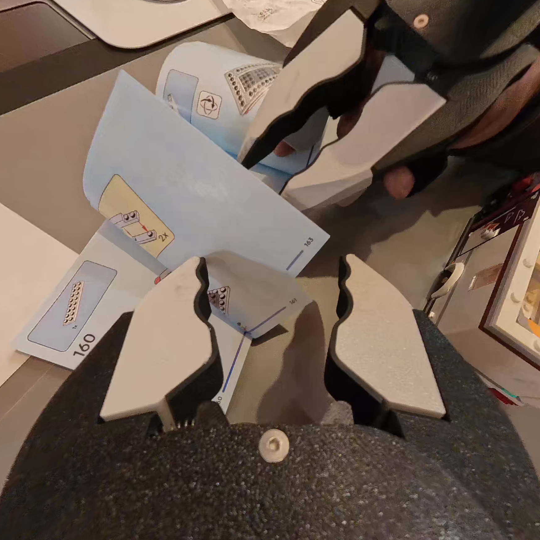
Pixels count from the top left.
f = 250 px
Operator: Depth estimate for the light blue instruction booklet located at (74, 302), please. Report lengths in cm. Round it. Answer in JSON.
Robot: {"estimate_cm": 16}
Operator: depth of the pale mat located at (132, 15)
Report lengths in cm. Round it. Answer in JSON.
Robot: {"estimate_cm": 28}
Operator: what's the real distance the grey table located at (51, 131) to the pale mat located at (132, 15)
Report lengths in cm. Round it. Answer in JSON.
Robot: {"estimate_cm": 17}
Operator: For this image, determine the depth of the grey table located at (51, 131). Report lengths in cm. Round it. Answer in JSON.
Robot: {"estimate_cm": 21}
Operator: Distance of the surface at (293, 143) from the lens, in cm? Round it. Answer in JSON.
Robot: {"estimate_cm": 17}
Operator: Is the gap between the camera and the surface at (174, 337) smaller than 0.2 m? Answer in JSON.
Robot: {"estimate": true}
